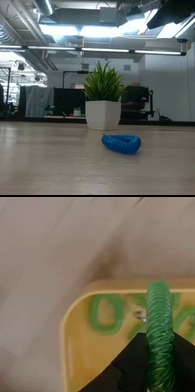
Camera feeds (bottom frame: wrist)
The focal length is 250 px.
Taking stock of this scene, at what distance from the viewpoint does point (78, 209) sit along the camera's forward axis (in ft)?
0.793

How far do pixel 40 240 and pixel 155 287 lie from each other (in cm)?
17.3

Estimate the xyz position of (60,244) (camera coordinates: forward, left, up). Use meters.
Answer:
(0.252, 0.036, 0.050)

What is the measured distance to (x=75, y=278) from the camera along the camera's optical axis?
265 mm

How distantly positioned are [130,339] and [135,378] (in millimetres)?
230

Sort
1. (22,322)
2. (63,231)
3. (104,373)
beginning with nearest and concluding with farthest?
1. (104,373)
2. (63,231)
3. (22,322)

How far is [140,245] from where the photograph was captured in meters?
0.257

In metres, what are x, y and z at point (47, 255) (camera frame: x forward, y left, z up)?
(0.255, 0.049, 0.039)

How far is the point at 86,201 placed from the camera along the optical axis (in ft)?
0.785

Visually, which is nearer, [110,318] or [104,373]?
[104,373]

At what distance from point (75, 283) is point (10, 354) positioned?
4.45 inches

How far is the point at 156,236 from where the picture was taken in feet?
0.837

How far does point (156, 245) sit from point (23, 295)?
0.151m

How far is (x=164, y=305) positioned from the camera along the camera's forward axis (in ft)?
0.313

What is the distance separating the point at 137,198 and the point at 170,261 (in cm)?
7.5

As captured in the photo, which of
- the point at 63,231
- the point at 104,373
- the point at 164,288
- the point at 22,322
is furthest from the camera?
the point at 22,322

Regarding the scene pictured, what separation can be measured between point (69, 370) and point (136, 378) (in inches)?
6.71

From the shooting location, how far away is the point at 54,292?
0.269 metres

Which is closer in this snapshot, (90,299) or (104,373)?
(104,373)

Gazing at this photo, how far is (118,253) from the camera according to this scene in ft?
0.849

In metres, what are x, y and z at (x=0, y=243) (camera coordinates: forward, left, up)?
(0.248, 0.092, 0.049)

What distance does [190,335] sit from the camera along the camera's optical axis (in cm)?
29.1

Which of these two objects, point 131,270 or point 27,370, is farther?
point 27,370
